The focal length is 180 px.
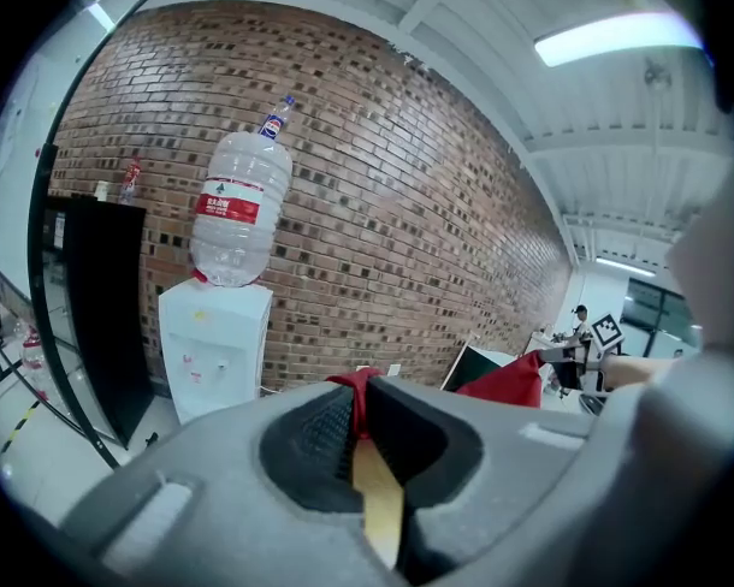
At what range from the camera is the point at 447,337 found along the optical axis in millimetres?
1363

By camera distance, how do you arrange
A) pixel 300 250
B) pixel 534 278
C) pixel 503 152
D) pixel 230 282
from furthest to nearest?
1. pixel 534 278
2. pixel 503 152
3. pixel 300 250
4. pixel 230 282

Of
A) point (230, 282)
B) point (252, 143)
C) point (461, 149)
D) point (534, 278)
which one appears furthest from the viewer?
point (534, 278)

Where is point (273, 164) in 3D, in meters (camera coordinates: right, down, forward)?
(-0.264, -0.367, 0.416)

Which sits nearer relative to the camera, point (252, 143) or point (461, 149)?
point (252, 143)

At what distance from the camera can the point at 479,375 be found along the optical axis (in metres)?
1.261

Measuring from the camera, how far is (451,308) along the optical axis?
4.218ft

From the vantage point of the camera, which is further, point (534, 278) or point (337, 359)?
point (534, 278)

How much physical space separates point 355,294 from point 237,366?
635mm

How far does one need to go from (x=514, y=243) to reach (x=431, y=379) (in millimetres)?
1484

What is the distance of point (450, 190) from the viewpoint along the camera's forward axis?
0.994m

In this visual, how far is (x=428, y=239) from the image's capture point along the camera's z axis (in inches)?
40.57

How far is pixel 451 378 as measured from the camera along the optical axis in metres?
1.546

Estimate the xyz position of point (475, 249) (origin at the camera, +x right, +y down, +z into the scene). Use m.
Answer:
(0.809, -0.325, 1.219)

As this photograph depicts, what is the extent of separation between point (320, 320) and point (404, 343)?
0.601m

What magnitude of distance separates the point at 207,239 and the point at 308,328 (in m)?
0.633

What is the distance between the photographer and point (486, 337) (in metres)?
1.643

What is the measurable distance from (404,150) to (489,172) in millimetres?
790

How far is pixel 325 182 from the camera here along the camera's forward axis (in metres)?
0.734

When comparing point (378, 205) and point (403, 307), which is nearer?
point (378, 205)

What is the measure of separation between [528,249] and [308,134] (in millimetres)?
2262

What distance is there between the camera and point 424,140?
0.833 meters

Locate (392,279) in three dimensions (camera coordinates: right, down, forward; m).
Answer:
(0.145, -0.078, 1.014)
